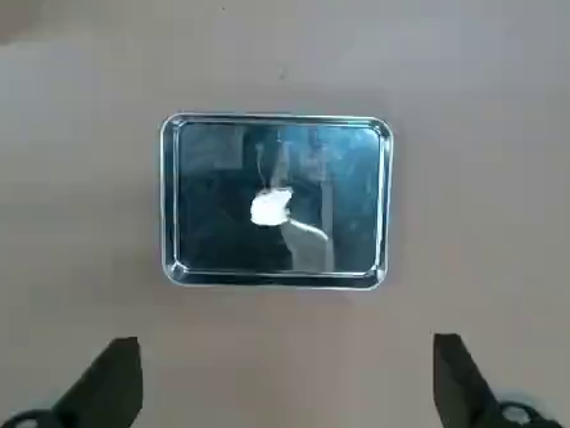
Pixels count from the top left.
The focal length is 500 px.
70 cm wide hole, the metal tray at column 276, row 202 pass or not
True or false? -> true
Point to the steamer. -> not in frame
